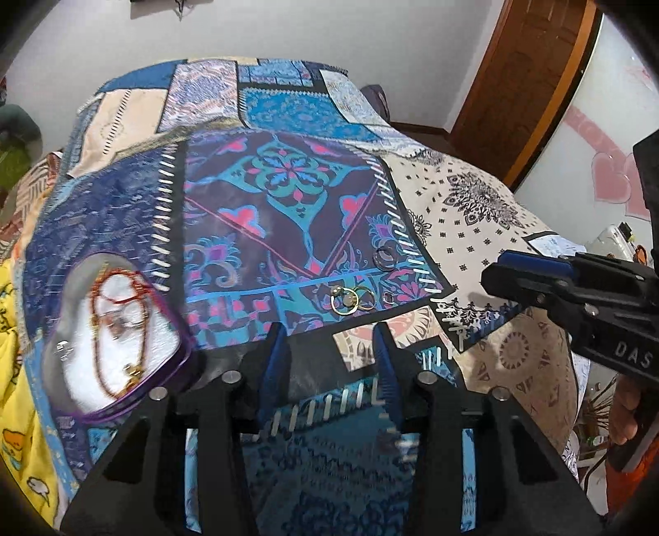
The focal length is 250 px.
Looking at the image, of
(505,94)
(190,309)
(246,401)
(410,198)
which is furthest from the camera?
(505,94)

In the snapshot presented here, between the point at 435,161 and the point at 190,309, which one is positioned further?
the point at 435,161

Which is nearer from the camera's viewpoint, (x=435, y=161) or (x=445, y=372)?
(x=445, y=372)

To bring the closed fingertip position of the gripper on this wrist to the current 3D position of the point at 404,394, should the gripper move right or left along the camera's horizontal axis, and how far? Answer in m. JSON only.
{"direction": "right", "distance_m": 0.025}

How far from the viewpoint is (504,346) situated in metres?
0.15

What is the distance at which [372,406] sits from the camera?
5.02 inches

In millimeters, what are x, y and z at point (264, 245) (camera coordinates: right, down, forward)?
(-46, -14, 174)

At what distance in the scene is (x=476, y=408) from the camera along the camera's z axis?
0.06m

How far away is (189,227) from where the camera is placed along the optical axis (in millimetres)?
164

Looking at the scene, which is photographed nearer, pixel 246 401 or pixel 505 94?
pixel 246 401

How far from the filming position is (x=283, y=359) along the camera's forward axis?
105 mm

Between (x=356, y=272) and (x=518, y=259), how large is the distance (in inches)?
4.64

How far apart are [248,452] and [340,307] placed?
0.356 ft

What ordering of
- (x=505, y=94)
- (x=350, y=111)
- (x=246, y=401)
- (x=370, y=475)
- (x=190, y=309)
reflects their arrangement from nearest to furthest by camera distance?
(x=246, y=401), (x=370, y=475), (x=190, y=309), (x=350, y=111), (x=505, y=94)

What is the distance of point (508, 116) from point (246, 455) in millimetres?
2053

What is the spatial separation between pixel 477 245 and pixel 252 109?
1.592ft

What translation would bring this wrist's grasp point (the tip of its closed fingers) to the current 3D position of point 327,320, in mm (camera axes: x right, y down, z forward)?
(-2, 0, 30)

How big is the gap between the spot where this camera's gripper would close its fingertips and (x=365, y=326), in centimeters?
4.0

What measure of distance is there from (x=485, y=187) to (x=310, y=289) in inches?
9.49

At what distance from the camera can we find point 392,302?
0.18 m

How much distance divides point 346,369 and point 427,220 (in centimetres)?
16.8

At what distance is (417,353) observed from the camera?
0.15 meters

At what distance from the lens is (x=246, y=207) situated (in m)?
0.18

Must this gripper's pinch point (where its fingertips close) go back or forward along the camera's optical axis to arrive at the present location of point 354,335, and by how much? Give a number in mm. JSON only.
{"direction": "forward", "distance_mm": 26}

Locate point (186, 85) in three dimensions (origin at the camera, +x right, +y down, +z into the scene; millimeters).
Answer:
(-338, -423, 408)

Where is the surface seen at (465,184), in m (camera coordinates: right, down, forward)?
(0.154, -0.093, 0.250)

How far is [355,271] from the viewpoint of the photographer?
0.19 m
